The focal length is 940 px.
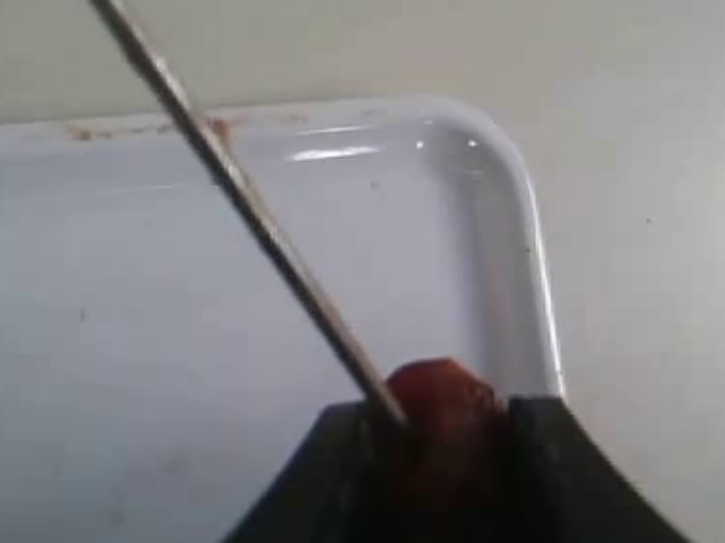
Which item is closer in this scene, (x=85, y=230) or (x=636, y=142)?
(x=85, y=230)

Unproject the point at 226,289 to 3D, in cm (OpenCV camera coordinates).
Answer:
(-3.2, 0.4, 22.9)

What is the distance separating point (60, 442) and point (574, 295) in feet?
0.462

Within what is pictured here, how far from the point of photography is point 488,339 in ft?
0.835

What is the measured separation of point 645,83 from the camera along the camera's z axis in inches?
11.07

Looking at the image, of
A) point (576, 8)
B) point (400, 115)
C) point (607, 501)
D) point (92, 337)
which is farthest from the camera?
point (576, 8)

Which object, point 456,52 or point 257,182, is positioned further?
point 456,52

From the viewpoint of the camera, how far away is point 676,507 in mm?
87

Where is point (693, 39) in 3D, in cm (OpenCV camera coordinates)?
(10.5, -7.3, 28.9)

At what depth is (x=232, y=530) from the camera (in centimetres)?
8.9

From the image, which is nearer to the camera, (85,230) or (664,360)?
(85,230)

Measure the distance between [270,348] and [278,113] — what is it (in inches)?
2.26

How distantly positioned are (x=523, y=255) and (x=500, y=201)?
0.052 ft

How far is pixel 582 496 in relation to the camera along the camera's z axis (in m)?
0.095

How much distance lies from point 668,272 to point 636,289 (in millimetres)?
13

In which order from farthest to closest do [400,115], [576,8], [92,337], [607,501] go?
[576,8], [400,115], [92,337], [607,501]

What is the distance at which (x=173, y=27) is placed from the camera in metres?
0.229

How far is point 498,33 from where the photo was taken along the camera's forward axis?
10.33 inches

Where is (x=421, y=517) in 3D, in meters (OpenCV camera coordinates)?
(0.007, 0.027, 0.104)

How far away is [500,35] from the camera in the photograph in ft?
0.861

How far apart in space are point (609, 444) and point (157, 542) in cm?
4.8

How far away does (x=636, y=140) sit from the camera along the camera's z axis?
10.98 inches
